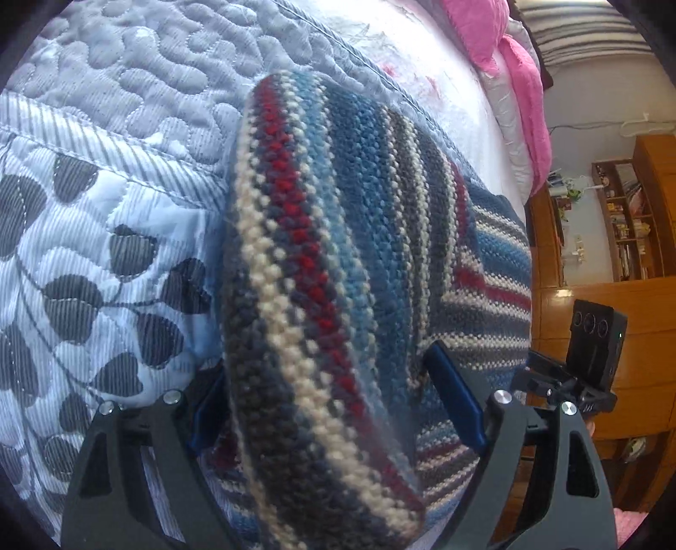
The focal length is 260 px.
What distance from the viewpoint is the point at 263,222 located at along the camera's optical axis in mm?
67

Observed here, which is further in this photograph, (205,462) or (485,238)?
(485,238)

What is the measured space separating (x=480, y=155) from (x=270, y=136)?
1.211 ft

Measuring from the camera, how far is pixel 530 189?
2.751 ft

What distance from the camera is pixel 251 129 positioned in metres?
0.071

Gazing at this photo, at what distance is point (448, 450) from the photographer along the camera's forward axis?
0.392ft

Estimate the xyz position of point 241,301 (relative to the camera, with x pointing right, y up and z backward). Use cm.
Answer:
(-2.6, -0.6, -6.5)

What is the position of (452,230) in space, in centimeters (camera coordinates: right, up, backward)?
(5.8, 2.4, -12.1)

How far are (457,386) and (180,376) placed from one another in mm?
108

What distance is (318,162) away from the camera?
0.250 ft

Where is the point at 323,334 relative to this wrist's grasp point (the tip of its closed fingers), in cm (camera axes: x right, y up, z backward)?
(-0.4, 2.0, 6.5)

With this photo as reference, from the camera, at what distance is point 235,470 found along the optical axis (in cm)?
8.1

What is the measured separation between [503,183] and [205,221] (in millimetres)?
659

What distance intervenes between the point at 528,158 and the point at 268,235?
1.068m

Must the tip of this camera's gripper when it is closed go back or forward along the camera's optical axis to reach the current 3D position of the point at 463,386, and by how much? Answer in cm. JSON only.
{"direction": "back", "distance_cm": 5.0}

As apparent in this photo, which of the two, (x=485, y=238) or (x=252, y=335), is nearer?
(x=252, y=335)

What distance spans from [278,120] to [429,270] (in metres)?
0.086

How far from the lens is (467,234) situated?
13.0cm

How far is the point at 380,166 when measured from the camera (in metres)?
0.093

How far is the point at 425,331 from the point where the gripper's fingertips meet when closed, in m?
0.045

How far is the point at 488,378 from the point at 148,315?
0.189 meters

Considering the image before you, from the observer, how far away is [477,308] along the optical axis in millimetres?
135

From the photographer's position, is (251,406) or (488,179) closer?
(251,406)

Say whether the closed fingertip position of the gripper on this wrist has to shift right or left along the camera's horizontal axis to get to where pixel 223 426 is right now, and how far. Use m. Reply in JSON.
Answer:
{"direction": "left", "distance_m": 0.044}

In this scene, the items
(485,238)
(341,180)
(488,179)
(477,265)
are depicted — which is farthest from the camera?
(488,179)

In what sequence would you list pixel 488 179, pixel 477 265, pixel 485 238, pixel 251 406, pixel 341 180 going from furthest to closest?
pixel 488 179, pixel 485 238, pixel 477 265, pixel 341 180, pixel 251 406

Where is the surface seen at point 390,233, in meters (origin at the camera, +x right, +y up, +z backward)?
(0.019, 0.016, -0.091)
